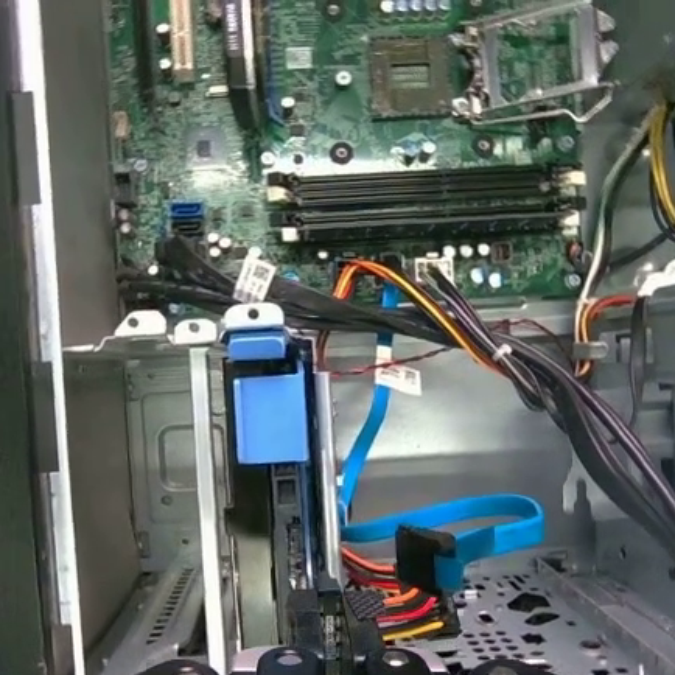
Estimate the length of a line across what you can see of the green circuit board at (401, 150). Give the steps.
True size ≈ 24.5 cm
Endpoints: (114, 150), (577, 150)
Size in the image = 577 - 114 = 463 px
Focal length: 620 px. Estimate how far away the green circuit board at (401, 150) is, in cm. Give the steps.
Depth = focal length * true size / size in the image = 620 * 24.5 / 463 = 32.8 cm
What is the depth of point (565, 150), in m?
0.32
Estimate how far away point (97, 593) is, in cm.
24.7
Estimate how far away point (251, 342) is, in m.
0.18
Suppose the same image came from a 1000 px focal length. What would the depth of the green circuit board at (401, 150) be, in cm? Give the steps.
Depth = focal length * true size / size in the image = 1000 * 24.5 / 463 = 52.9 cm
